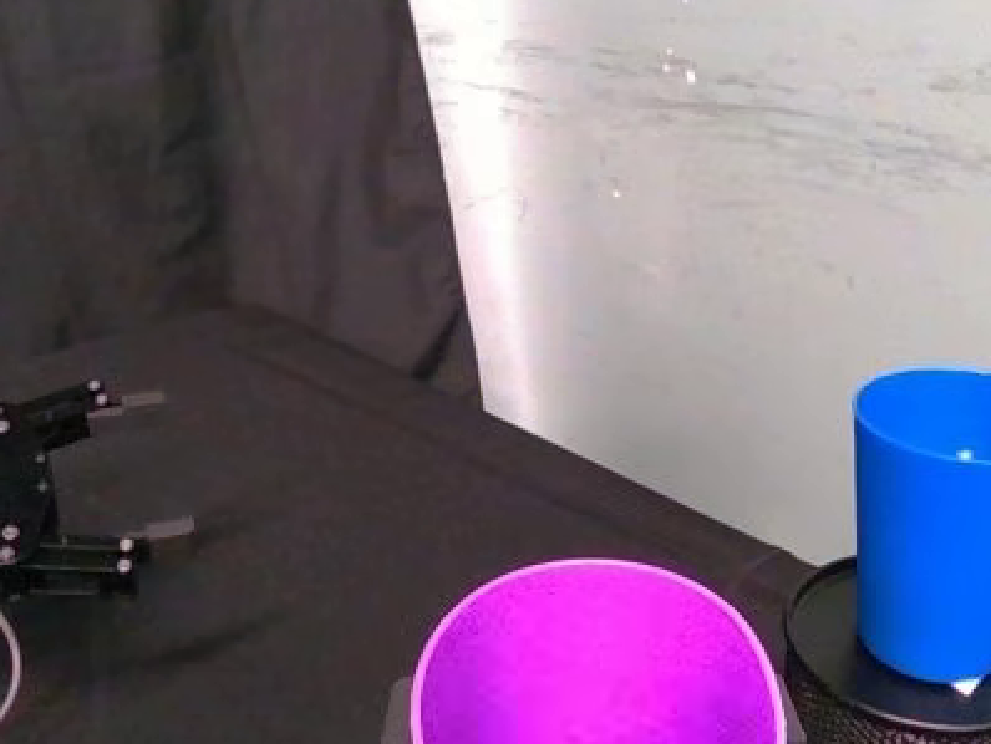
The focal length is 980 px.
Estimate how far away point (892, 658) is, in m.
0.300
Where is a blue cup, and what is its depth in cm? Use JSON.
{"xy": [969, 546], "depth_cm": 26.7}
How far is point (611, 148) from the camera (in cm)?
89.0
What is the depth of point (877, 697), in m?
0.292
